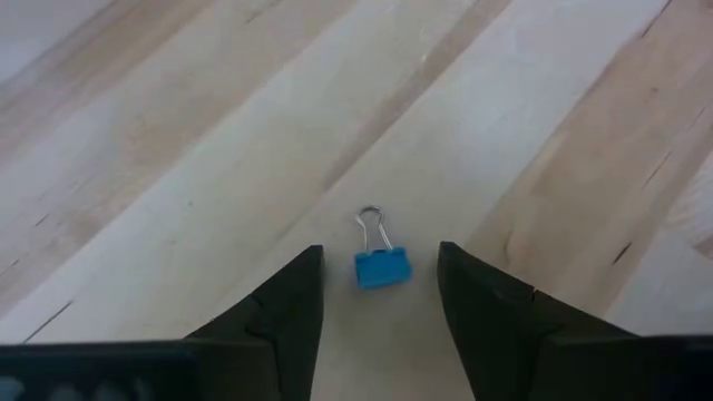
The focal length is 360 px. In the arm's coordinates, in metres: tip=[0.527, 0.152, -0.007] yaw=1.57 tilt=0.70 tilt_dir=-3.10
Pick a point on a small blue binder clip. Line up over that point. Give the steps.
Small blue binder clip: at (382, 265)
Going straight down, the gripper lands at: (389, 259)
Error right in the image: about -0.003 m
Error up in the image: about -0.003 m
Image right, in the arm's axes = (cos(yaw), sin(yaw)) = (cos(1.57), sin(1.57)) = (0.001, 1.000)
Image up, in the arm's axes = (-sin(yaw), cos(yaw)) = (-1.000, 0.001)
Move = error right * image right + error up * image up = -0.003 * (0.001, 1.000) + (-0.003) * (-1.000, 0.001) = (0.003, -0.003) m
Goal = tip + move = (0.527, 0.152) + (0.003, -0.003) = (0.530, 0.149) m
Length of the move = sqrt(0.003^2 + (-0.003)^2) = 0.004 m
Lined up already (within 0.02 m)? 0.004 < 0.02, so yes
